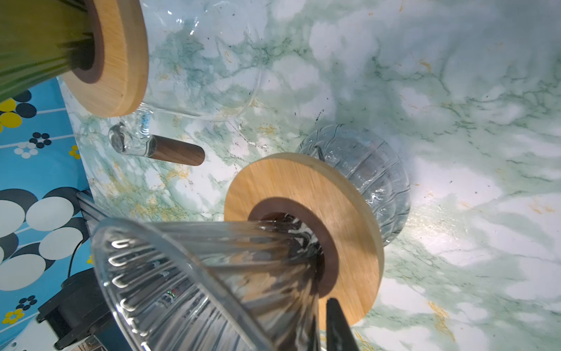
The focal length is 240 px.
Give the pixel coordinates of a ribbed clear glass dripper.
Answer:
(190, 282)

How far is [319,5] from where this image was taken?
7.33 inches

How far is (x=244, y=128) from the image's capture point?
0.890 ft

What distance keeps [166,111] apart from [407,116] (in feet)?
0.998

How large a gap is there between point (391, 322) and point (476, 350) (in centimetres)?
7.3

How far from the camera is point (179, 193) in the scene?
391mm

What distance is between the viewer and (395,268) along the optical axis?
21.4cm

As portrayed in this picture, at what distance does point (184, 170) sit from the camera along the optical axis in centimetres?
36.3

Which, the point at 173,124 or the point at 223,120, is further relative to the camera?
the point at 173,124

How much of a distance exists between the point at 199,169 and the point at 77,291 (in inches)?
10.20

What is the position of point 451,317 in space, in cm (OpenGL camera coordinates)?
(15.5, -12.1, -19.6)

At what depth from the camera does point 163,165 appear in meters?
0.391

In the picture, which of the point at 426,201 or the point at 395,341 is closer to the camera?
the point at 426,201

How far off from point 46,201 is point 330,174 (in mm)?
752

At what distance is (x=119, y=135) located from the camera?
200 millimetres

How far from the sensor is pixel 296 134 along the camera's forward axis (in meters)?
0.234

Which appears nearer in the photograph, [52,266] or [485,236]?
[485,236]

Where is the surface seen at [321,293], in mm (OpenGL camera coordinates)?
(23, -60, -126)
